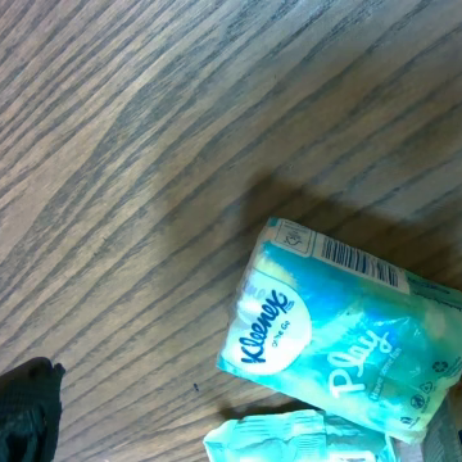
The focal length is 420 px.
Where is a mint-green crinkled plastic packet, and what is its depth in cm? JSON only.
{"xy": [353, 335], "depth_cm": 12.7}
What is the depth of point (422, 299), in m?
0.127
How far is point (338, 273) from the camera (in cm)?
12.6
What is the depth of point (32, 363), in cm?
8.7
